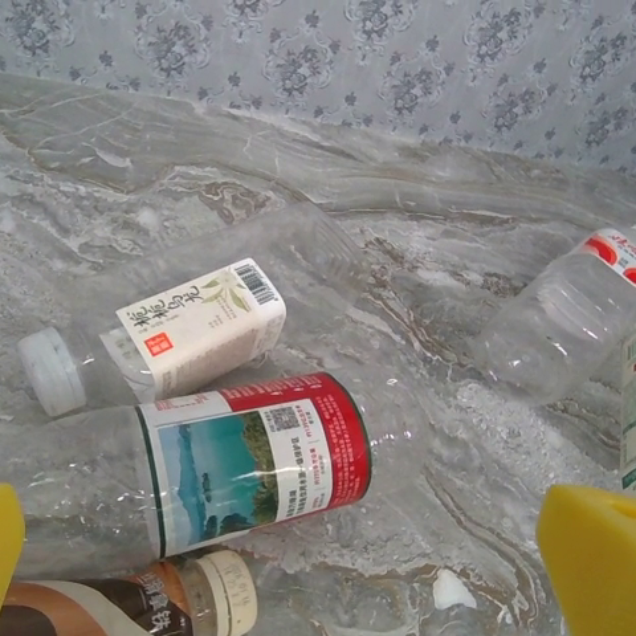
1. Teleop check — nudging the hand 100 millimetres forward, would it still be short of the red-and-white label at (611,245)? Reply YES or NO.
YES
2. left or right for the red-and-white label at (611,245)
Right
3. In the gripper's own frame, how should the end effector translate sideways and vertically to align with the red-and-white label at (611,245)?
232 millimetres right, 37 millimetres down
